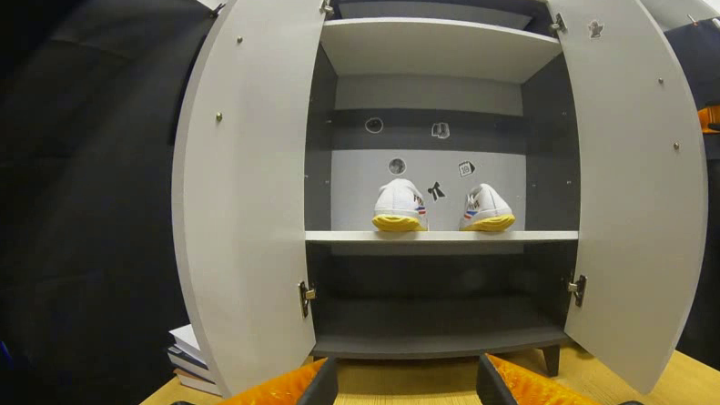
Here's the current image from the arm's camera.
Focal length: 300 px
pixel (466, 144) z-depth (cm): 66
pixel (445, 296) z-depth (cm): 66
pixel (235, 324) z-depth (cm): 23
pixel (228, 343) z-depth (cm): 22
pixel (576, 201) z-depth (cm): 40
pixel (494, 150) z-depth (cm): 66
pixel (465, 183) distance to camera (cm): 67
